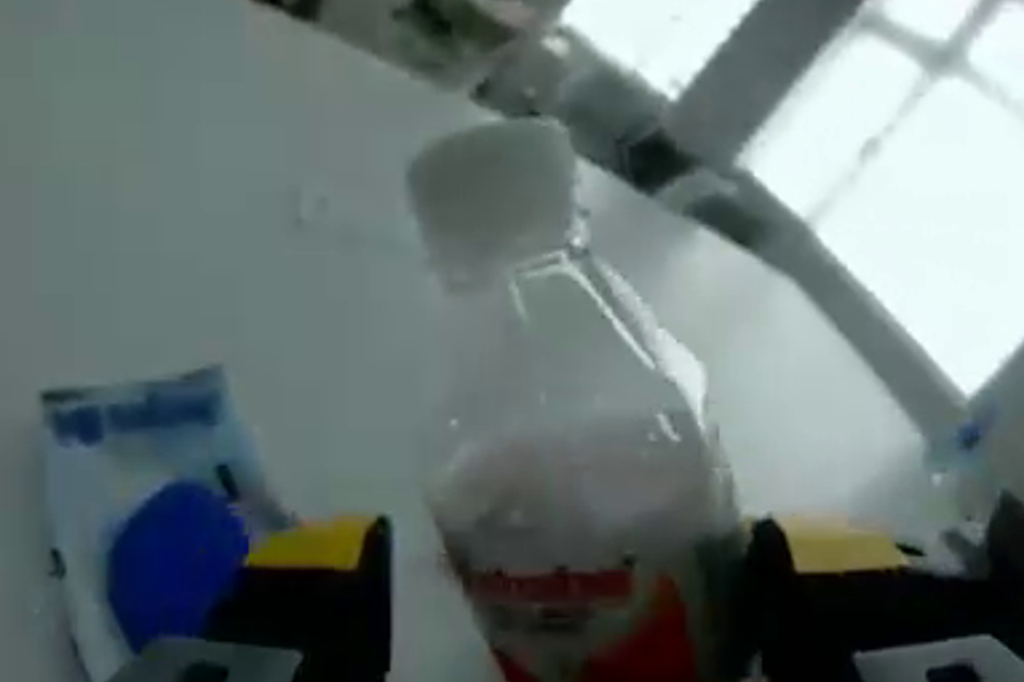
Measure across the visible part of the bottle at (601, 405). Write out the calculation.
True span ≈ 4.8 cm
Edge pixels: (430, 450), (704, 379)
Span in pixels = √((704 - 430)² + (450 - 379)²) = 283 px
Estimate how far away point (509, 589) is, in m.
0.084
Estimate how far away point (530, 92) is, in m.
2.718
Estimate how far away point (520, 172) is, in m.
0.093
